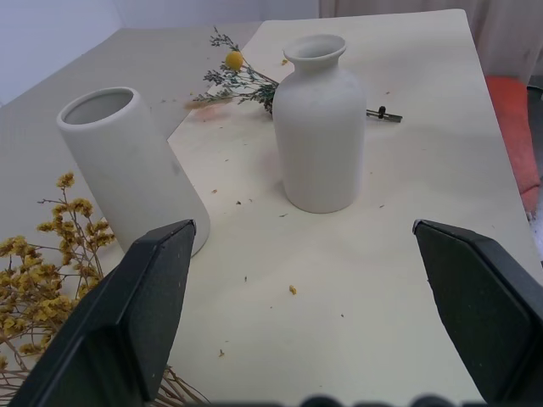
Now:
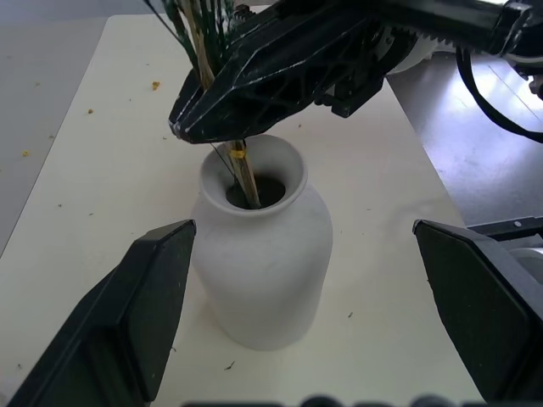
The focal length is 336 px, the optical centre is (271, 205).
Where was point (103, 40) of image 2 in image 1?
[256, 34]
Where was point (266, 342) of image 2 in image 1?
[310, 199]
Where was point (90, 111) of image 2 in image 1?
hidden
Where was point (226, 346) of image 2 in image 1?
[284, 206]
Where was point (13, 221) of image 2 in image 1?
[174, 126]
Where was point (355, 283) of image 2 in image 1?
[393, 189]
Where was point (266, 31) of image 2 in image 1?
moved
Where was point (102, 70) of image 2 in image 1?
[250, 52]
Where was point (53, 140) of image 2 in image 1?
[208, 88]
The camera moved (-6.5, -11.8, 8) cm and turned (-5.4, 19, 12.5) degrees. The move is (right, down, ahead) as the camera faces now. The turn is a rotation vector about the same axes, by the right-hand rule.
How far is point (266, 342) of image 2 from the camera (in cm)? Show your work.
Match in image 1: (310, 199)
Lens distortion: small
Corrected for the turn = (310, 199) rotated by (5.4, -19, -12.5) degrees = (192, 171)
Disparity in y = 171 − 342 = -171 px
Pixels from centre = 171 − 205 = -34 px
Depth = (focal length × move down − pixels from centre × move ahead) ÷ disparity = (336 × (-11.8) − (-34) × 8) ÷ (-171) = (-3964.8 − (-272)) ÷ (-171) = -3692.8 ÷ (-171) = 21.6 cm
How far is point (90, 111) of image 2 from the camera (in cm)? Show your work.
Match in image 1: hidden, so can't triangulate
Estimated depth ≈ 39.4 cm
